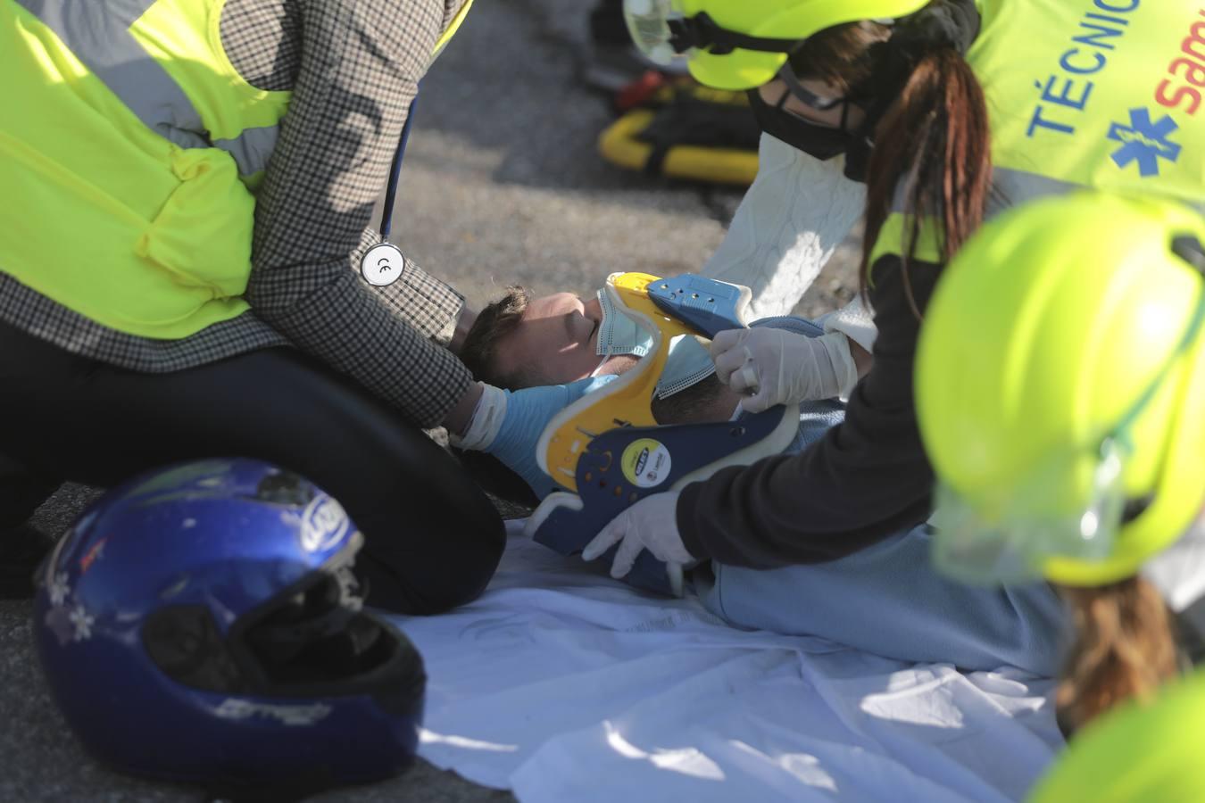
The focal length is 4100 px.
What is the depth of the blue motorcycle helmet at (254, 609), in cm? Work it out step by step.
Opposite edges: (36, 648), (417, 650)
True size ≈ 30.1 cm
Size in pixels = sqrt((417 - 36)^2 + (650 - 648)^2) = 381 px
Distance = focal length * true size / size in pixels = 4100 * 30.1 / 381 = 323.9 cm
